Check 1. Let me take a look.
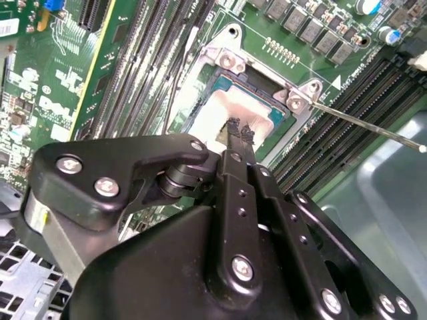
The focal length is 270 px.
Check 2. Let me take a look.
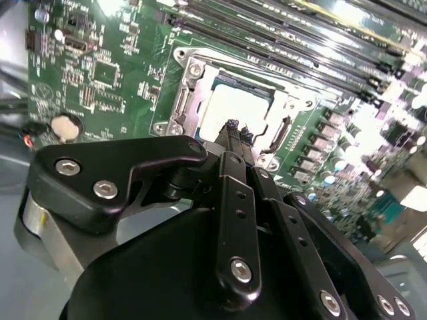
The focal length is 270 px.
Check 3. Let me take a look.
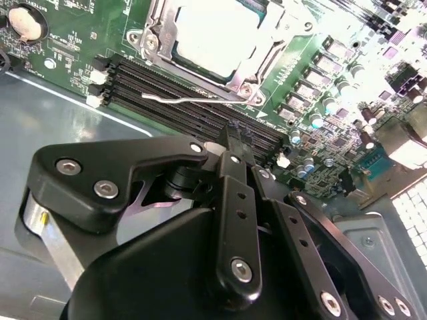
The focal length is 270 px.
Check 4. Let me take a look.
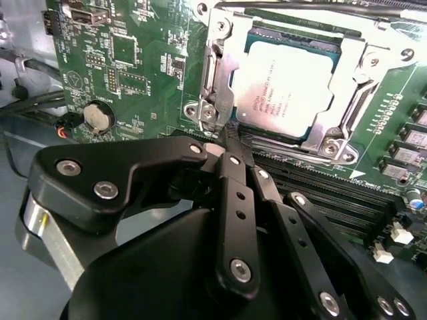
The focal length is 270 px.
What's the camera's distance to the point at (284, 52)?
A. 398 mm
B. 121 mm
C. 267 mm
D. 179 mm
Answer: B. 121 mm
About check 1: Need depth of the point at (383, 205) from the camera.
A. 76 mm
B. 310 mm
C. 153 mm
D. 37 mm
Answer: C. 153 mm
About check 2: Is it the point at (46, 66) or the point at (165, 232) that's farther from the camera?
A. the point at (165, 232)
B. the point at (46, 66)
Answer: B. the point at (46, 66)
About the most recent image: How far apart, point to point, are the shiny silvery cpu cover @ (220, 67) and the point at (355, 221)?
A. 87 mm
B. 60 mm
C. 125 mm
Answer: C. 125 mm
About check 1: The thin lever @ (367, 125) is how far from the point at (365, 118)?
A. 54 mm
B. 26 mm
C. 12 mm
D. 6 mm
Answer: A. 54 mm
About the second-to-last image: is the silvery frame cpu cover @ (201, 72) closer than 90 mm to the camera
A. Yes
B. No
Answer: B. No
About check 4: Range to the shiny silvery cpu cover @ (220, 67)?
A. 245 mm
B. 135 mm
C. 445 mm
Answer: B. 135 mm
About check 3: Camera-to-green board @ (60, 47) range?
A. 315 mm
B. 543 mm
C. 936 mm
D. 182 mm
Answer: D. 182 mm
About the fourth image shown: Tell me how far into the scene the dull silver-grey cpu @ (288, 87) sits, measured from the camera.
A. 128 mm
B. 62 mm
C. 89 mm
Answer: A. 128 mm
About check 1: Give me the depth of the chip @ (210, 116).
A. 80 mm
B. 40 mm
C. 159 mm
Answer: C. 159 mm
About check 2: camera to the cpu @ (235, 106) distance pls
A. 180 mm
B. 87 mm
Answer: A. 180 mm
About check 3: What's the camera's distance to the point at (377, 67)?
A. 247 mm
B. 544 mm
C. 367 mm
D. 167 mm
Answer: D. 167 mm
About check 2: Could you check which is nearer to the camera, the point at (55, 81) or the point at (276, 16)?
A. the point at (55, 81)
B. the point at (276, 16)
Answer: B. the point at (276, 16)
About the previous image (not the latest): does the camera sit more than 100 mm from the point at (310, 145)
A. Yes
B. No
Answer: A. Yes
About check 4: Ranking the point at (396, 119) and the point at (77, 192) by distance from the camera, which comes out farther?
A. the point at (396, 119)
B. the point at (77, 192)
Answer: A. the point at (396, 119)
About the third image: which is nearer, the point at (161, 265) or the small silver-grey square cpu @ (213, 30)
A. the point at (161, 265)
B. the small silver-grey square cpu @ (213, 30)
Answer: A. the point at (161, 265)
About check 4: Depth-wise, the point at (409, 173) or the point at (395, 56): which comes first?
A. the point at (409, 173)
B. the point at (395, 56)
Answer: B. the point at (395, 56)
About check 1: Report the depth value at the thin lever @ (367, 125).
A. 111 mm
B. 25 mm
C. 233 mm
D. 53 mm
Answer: A. 111 mm
